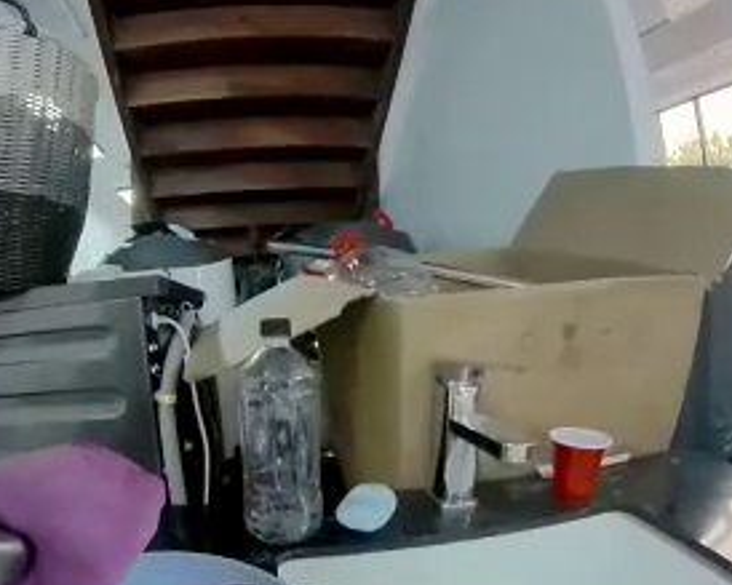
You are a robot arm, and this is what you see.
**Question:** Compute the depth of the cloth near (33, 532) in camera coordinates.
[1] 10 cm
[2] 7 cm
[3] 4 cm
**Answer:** 1

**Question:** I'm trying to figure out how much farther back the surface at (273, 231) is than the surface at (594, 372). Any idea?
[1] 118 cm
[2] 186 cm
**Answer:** 2

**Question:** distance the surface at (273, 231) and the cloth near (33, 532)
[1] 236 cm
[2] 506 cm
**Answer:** 1

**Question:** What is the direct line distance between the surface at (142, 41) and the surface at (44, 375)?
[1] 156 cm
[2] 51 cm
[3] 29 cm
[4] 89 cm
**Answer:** 1

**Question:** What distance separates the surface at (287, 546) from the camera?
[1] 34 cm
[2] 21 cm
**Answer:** 1

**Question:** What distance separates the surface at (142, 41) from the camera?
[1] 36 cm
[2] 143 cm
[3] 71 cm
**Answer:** 2

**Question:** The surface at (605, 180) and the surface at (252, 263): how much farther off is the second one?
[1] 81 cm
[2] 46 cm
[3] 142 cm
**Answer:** 3

